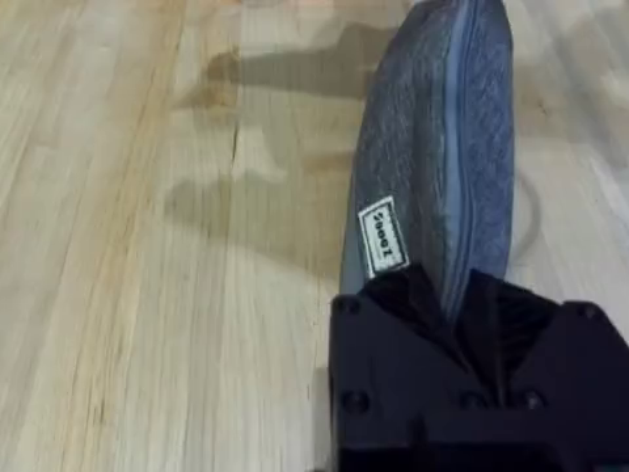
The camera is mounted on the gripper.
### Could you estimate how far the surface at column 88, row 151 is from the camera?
The surface at column 88, row 151 sits about 313 mm away.

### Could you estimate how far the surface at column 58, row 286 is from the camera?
The surface at column 58, row 286 sits about 262 mm away.

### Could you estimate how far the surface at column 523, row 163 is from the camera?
The surface at column 523, row 163 sits about 302 mm away.

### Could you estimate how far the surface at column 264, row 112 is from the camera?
The surface at column 264, row 112 sits about 329 mm away.

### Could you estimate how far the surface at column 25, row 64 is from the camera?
The surface at column 25, row 64 sits about 359 mm away.

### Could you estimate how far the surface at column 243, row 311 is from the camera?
The surface at column 243, row 311 sits about 253 mm away.

